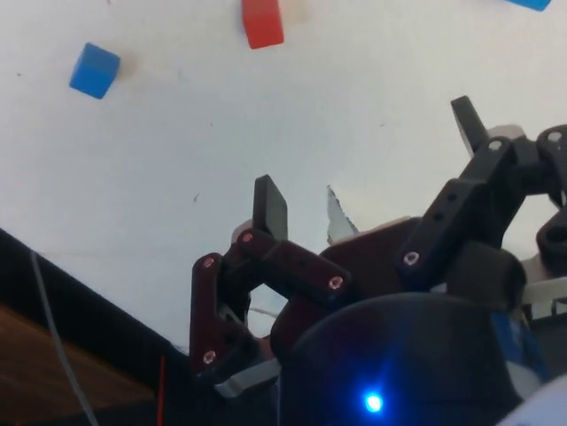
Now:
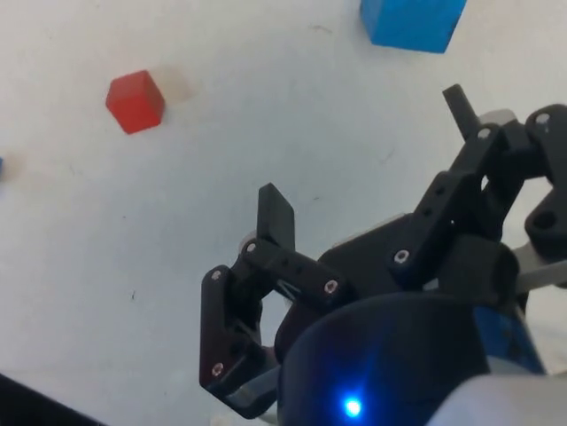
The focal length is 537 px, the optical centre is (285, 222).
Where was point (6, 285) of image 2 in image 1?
[84, 176]
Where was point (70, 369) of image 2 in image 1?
[117, 260]
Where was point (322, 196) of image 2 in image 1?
[387, 123]
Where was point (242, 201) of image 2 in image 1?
[318, 120]
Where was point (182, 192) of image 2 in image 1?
[269, 106]
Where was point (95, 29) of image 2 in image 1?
out of view
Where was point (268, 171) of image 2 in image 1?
[349, 95]
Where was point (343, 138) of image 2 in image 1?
[422, 72]
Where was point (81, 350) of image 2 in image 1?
[132, 243]
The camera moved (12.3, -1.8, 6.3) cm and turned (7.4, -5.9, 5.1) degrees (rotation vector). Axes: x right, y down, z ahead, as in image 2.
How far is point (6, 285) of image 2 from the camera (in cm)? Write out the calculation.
Same point in image 1: (84, 176)
Lens distortion: small
With the camera's turn undone = (84, 176) rotated by (-7.4, 5.9, -5.1) degrees = (145, 261)
Disparity in x = 145 − 6 = 139 px
Pixels from centre = 145 − 285 = -140 px
Depth = (focal length × move right − pixels from centre × move ahead) ÷ disparity = (537 × 12.3 − (-140) × 6.3) ÷ 139 = (6605.1 − (-882)) ÷ 139 = 7487.1 ÷ 139 = 53.9 cm
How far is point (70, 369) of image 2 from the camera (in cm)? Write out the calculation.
Same point in image 1: (117, 260)
Lens distortion: small
With the camera's turn undone = (117, 260) rotated by (-7.4, 5.9, -5.1) degrees = (180, 341)
Disparity in x = 180 − 70 = 110 px
Pixels from centre = 180 − 285 = -105 px
Depth = (focal length × move right − pixels from centre × move ahead) ÷ disparity = (537 × 12.3 − (-105) × 6.3) ÷ 110 = (6605.1 − (-661.5)) ÷ 110 = 7266.6 ÷ 110 = 66.1 cm
